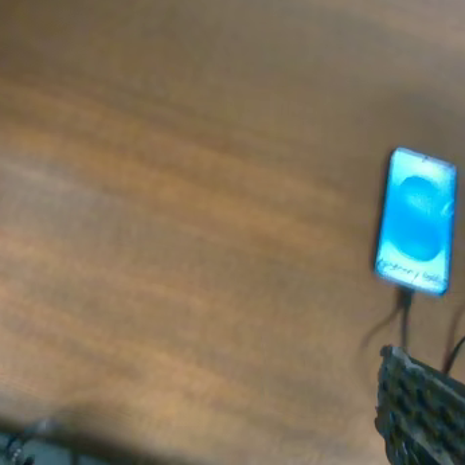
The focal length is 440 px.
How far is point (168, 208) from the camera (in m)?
0.436
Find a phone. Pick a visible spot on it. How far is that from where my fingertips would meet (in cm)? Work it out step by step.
Where the fingertips would meet: at (171, 378), depth ≈ 9.5 cm
Phone: at (414, 237), depth ≈ 45.1 cm
Forward = object depth - fingertip depth = 45.1 - 9.5 = 35.6 cm
Right of the fingertips ≈ 24.9 cm
Down from the fingertips ≈ -2.0 cm
Straight-line distance = √(forward² + right² + down²) = √(35.6² + 24.9² + (-2.0)²) = 43.5 cm
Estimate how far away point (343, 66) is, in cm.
54.0
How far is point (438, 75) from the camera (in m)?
0.555
